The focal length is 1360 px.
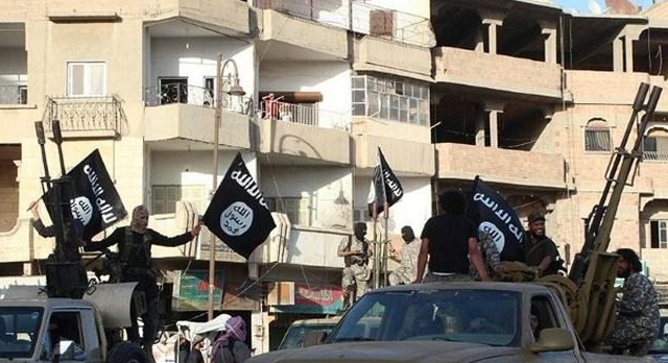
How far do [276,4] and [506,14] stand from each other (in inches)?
346

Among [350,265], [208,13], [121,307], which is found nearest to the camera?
[121,307]

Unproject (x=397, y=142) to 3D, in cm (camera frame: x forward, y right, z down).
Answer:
(4013, 187, -116)

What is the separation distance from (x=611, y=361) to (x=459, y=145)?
30.2m

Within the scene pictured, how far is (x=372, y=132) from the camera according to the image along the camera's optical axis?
40.1 m

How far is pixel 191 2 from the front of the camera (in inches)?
1400

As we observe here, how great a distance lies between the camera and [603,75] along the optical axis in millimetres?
45175

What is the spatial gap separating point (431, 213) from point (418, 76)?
428 cm

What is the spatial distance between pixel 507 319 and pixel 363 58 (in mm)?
30053

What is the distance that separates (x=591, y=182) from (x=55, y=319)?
33688 mm

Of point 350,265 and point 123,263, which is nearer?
point 123,263

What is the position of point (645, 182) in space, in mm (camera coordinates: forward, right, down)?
(45174, 10415, 17)

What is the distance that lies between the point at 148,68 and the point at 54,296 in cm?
2258

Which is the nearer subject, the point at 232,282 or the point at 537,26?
the point at 232,282

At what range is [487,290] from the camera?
10.5 meters

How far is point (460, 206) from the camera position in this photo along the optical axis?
13.1 meters

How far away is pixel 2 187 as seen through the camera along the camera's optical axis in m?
38.1

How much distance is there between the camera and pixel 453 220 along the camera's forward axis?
42.3 ft

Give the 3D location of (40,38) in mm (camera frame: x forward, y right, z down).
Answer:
(35519, -7662, -3743)

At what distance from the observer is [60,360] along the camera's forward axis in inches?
492

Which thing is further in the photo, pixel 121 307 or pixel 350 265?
pixel 350 265

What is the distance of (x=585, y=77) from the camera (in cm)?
4509

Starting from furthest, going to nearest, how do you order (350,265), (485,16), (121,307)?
(485,16) > (350,265) > (121,307)
